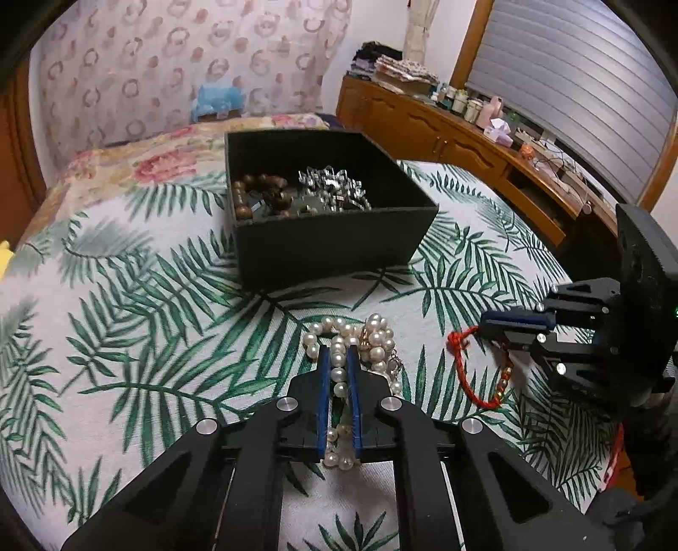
How much further away from here is the surface at (370, 69) than the surface at (520, 344)?
approx. 4.2 ft

distance from camera to the surface at (272, 93)?
approx. 4.9 ft

what depth is the surface at (142, 215) at
approx. 0.6 ft

What's the camera depth reading for the surface at (421, 141)?
approx. 4.3 ft

Estimate how far from the lens the surface at (315, 97) is.
approx. 5.5 ft

Give me the range from the camera to the surface at (312, 131).
approx. 0.7 ft

